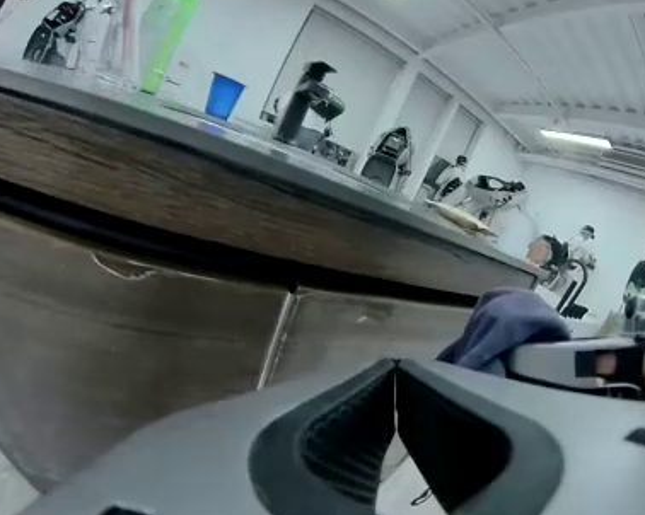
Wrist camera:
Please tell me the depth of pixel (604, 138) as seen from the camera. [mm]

Pixel (604, 138) sits about 1812 millimetres away.

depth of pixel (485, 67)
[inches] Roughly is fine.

It's 100 inches away.

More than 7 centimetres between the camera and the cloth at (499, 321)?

Yes

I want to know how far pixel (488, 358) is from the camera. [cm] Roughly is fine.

16 centimetres from the camera.

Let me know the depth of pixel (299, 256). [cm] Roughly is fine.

Somewhere near 20 centimetres.

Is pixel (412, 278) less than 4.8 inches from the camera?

No

